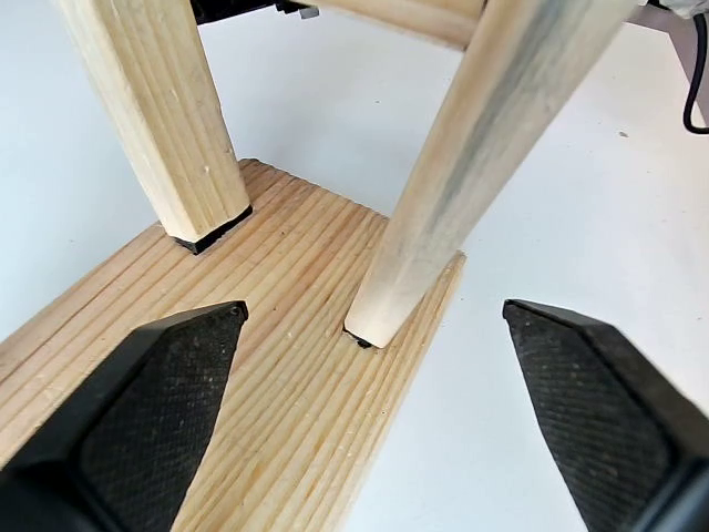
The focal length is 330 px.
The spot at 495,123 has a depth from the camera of 6.5 centimetres.
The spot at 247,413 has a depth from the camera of 12.4 centimetres.
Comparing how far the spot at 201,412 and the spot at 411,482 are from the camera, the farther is the spot at 411,482.
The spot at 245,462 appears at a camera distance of 11.5 centimetres.
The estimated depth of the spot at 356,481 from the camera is 11.7 centimetres.
